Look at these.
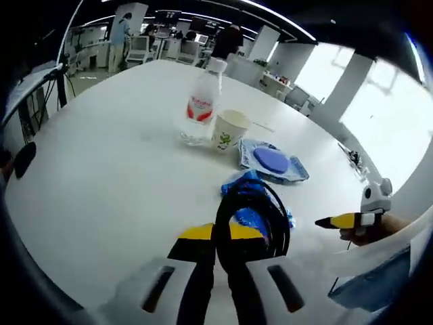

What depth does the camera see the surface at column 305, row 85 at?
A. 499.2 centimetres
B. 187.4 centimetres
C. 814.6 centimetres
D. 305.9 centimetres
D
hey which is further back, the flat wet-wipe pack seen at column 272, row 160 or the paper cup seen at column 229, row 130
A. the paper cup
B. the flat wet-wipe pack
B
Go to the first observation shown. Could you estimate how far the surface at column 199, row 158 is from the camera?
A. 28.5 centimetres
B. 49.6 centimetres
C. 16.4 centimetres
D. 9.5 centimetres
A
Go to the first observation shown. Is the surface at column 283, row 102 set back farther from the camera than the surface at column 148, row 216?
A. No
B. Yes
B
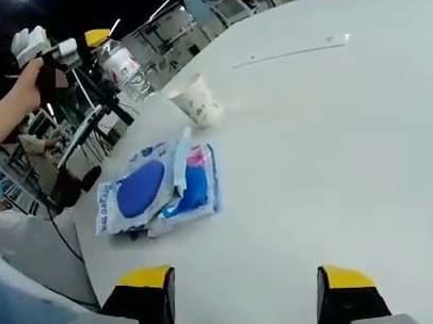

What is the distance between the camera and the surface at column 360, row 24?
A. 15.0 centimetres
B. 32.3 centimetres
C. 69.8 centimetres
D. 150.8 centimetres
B
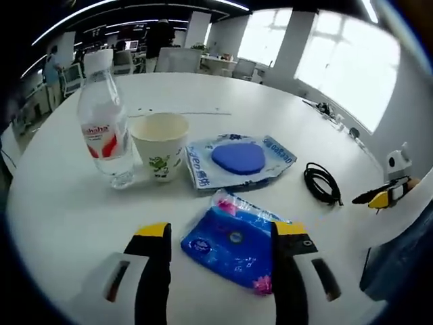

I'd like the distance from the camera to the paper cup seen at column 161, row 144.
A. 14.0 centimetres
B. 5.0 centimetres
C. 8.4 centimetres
A
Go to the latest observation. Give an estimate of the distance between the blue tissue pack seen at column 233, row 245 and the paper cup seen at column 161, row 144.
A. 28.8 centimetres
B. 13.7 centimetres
B
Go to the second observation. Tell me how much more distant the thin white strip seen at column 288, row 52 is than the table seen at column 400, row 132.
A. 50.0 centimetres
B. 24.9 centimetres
B
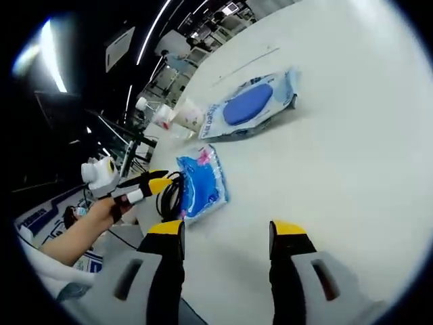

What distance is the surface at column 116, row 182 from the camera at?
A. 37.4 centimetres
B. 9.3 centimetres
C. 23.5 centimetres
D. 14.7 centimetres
C
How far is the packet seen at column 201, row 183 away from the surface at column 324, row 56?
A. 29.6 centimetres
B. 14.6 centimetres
A
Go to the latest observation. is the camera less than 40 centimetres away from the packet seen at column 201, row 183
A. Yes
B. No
A
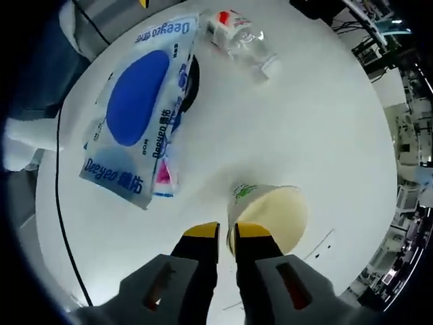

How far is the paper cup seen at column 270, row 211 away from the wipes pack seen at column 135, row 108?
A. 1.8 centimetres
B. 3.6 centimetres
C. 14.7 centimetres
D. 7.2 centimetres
C
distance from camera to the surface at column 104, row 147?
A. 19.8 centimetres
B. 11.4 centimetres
B
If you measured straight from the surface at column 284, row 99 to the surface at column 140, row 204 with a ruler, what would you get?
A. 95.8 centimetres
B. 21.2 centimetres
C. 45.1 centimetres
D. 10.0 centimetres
B
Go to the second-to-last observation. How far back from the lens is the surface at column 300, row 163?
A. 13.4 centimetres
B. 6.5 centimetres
A
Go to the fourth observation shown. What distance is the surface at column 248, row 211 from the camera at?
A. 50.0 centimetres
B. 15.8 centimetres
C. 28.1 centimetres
B
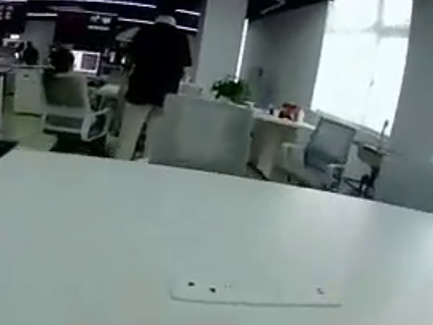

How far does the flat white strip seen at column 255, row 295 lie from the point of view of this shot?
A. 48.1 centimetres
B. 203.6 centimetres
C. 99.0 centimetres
A
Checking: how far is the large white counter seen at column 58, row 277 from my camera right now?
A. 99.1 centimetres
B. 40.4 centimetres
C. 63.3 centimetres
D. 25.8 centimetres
B
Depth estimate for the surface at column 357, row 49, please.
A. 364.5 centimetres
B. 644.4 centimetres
A
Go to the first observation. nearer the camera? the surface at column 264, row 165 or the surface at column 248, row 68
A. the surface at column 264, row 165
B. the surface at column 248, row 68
A
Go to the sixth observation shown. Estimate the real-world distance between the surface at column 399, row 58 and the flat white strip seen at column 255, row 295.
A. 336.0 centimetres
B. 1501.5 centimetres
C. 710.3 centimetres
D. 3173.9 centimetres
A
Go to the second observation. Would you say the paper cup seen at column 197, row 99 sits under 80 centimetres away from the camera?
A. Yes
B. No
A
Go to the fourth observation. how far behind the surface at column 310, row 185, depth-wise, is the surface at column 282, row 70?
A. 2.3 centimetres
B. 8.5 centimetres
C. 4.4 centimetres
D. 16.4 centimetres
B
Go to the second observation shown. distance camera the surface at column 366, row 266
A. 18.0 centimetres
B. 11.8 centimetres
B
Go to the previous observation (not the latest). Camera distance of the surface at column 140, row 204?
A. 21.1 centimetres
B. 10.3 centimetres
B
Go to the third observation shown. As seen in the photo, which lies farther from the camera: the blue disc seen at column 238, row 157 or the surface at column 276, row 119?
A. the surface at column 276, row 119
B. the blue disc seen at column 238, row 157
A
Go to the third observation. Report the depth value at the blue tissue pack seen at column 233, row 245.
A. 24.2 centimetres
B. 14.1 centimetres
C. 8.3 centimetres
B
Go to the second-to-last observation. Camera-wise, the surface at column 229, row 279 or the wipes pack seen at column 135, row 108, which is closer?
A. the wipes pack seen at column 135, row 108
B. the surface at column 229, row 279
A
